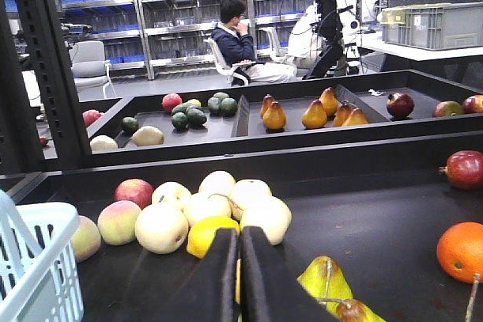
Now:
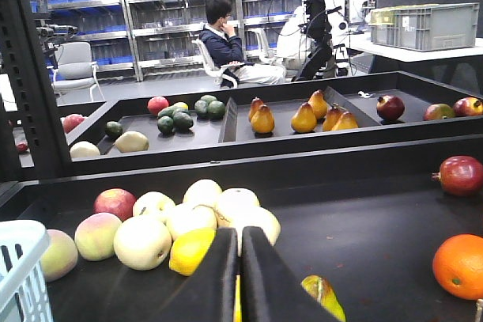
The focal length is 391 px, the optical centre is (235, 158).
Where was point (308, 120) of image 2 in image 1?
[319, 117]
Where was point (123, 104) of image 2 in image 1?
[139, 101]
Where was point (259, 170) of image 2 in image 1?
[271, 163]
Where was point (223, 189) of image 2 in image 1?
[236, 180]
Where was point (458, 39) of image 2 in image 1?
[470, 38]
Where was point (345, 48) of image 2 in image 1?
[356, 47]
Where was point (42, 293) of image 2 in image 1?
[72, 270]
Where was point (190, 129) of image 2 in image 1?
[204, 125]
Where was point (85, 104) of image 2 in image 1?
[102, 101]
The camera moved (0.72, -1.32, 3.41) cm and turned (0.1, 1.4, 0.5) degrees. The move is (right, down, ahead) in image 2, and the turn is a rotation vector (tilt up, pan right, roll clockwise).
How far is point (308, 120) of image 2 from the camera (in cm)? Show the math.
Match in image 1: (319, 117)
Lens distortion: small
Corrected for the turn = (319, 117) rotated by (-0.1, -1.4, -0.5) degrees = (309, 117)
Disparity in y = 117 - 120 = -3 px, too small to triangulate
Depth by eye ≈ 116.3 cm
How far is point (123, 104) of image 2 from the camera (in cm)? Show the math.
Match in image 1: (139, 101)
Lens distortion: small
Corrected for the turn = (139, 101) rotated by (-0.1, -1.4, -0.5) degrees = (128, 102)
Disparity in x = 128 - 123 = 5 px, too small to triangulate
Depth by eye ≈ 157.9 cm
